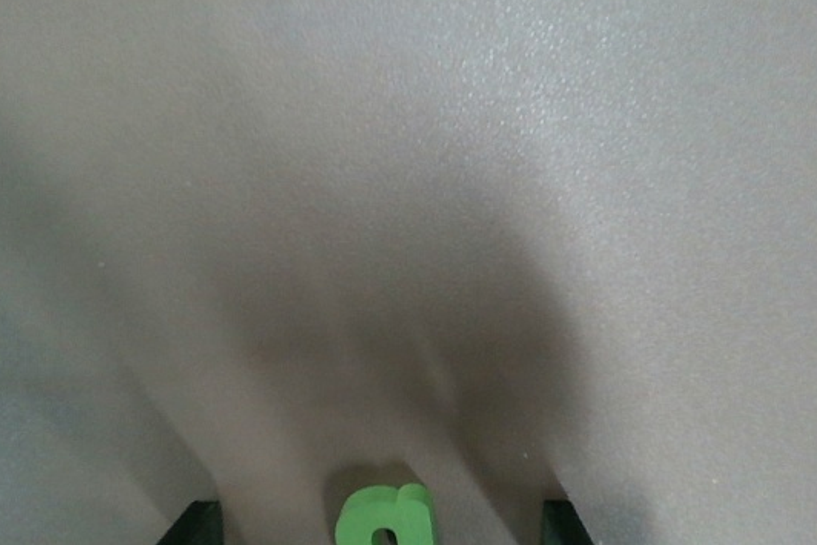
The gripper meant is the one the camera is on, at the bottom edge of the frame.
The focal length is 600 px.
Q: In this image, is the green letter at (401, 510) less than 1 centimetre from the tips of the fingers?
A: No
